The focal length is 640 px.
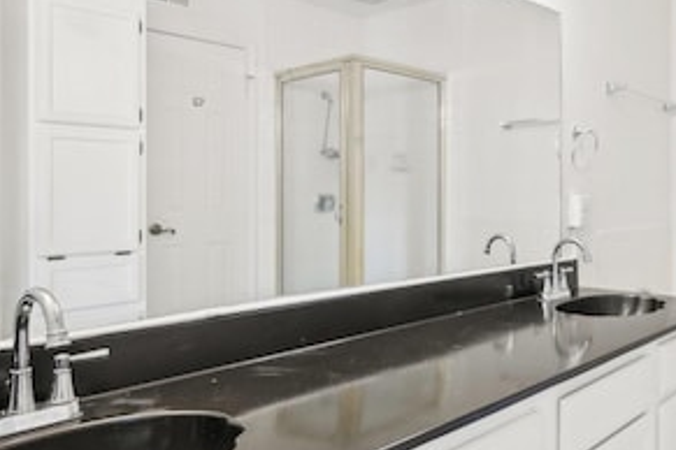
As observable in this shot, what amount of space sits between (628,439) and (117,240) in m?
1.27

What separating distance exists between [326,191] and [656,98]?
2.10 meters

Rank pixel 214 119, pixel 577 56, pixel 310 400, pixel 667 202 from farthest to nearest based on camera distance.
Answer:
pixel 667 202 > pixel 577 56 > pixel 214 119 > pixel 310 400

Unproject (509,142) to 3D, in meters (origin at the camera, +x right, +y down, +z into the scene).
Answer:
(0.63, -0.30, 2.23)

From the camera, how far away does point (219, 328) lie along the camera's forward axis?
146cm

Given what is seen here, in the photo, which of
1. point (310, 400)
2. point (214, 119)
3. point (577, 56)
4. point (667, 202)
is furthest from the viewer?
point (667, 202)

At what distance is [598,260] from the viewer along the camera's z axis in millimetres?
2569

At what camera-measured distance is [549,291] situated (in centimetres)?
219

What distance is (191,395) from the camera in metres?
1.27

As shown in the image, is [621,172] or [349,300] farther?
[621,172]

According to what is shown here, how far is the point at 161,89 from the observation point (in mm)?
1415

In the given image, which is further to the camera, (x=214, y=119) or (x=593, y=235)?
(x=593, y=235)

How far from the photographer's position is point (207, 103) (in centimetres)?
148

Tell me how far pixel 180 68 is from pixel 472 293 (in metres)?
1.12

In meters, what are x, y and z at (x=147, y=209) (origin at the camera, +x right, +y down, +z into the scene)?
(-0.37, -0.04, 1.42)

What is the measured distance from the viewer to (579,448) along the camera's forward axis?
1383 millimetres

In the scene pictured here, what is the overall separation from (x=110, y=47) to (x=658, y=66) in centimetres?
264

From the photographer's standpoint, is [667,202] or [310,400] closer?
[310,400]

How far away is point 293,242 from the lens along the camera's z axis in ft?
5.36

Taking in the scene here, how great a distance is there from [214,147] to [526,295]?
1276 millimetres

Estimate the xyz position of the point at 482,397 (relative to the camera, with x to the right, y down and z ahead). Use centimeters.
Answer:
(27, 32, 117)

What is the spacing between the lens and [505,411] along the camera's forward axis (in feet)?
3.95

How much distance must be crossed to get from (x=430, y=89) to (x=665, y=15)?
187 cm
